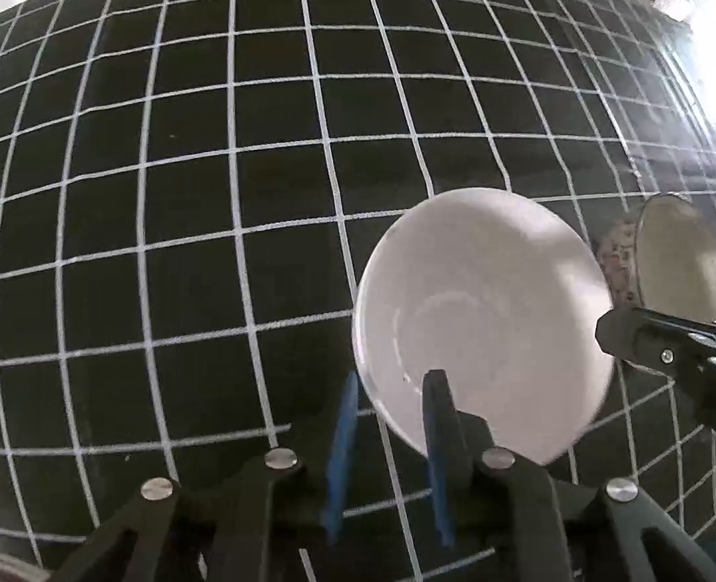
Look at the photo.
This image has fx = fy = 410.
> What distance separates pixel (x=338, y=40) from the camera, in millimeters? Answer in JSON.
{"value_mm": 238}
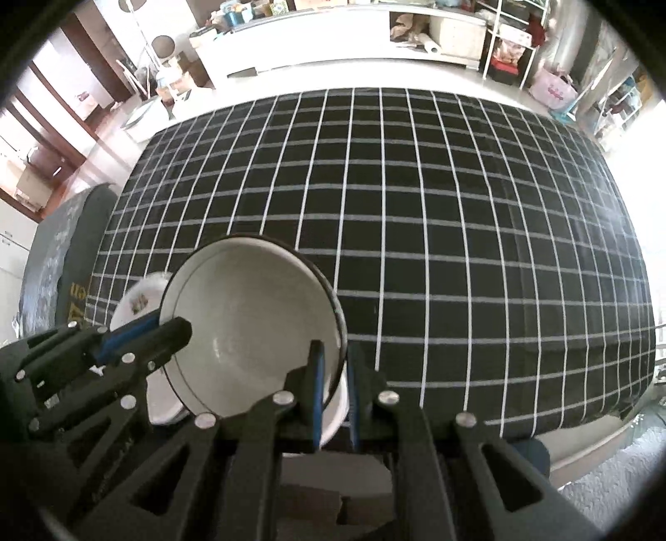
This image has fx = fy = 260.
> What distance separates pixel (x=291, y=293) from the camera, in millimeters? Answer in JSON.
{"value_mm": 147}
